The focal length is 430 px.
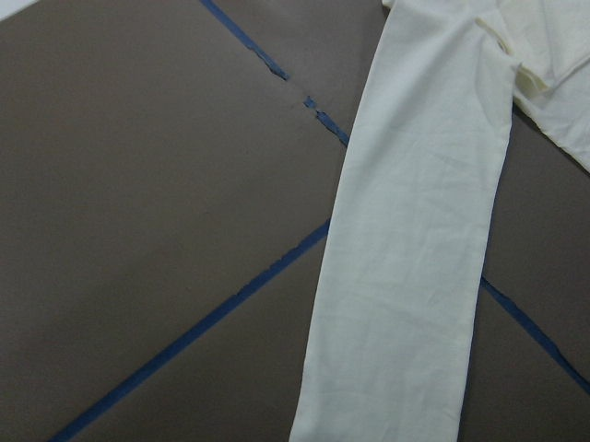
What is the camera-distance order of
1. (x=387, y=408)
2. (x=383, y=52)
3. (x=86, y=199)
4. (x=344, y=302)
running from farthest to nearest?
1. (x=383, y=52)
2. (x=86, y=199)
3. (x=344, y=302)
4. (x=387, y=408)

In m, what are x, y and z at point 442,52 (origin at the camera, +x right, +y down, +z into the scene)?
(0.149, -0.174, 0.437)

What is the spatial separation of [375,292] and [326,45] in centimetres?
25.8

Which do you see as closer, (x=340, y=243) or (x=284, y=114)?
(x=340, y=243)

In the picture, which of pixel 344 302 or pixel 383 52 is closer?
pixel 344 302

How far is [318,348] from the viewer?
341mm

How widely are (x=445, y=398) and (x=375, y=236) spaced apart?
0.138 meters

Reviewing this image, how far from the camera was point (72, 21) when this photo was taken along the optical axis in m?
0.450

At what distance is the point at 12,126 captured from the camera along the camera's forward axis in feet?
1.342

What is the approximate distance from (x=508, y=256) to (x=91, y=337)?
1.158 ft

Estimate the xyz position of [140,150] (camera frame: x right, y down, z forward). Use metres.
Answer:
(-0.145, -0.068, 0.401)

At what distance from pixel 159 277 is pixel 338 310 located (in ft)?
0.499

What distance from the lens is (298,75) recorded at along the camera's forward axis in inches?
16.89

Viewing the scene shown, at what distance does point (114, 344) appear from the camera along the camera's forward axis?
34.4 centimetres

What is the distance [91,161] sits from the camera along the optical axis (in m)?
0.397

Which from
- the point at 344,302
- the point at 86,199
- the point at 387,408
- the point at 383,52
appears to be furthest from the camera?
the point at 383,52

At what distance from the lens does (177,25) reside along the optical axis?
449mm

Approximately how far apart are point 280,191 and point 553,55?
316 millimetres

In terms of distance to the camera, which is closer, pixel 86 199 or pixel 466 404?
pixel 466 404

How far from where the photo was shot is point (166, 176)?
1.286 feet

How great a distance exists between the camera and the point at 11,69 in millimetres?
430

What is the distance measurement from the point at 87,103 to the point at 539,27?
0.471 metres

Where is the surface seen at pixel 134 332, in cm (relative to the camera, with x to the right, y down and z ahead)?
(-13.0, 8.9, 34.7)
